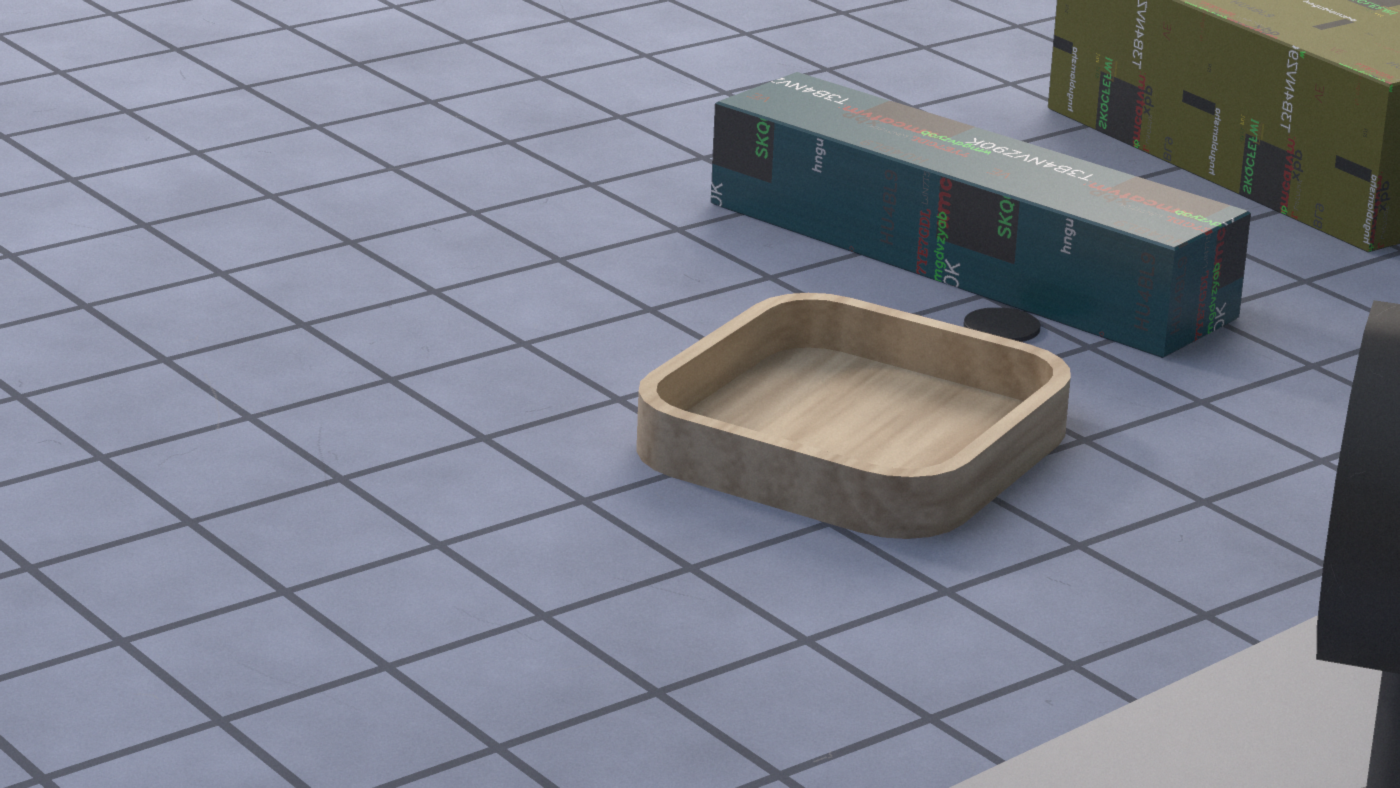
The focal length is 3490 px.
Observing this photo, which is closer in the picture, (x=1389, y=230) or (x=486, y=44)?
(x=1389, y=230)

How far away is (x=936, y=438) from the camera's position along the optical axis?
1.034m

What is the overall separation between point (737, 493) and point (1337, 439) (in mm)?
189

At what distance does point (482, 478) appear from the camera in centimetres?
100.4

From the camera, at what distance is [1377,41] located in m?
1.205

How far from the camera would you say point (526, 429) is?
1.035 m

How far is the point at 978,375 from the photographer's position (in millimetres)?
1066

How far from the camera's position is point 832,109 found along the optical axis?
118.8cm

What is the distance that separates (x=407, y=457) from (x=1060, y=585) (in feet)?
0.641

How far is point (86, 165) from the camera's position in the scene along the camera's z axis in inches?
47.90

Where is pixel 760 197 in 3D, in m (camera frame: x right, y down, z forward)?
(0.021, -0.067, 1.190)

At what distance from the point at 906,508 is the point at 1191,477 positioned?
9.9 centimetres

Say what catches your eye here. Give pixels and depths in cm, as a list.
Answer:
- coin (1004,323): 111.7 cm

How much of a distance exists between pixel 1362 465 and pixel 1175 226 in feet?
1.361

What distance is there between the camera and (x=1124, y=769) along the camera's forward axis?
2.846 feet

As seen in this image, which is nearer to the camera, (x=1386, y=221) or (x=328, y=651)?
(x=328, y=651)

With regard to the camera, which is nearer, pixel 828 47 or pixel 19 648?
pixel 19 648

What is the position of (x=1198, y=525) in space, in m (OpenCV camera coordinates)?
(0.142, 0.037, 0.995)
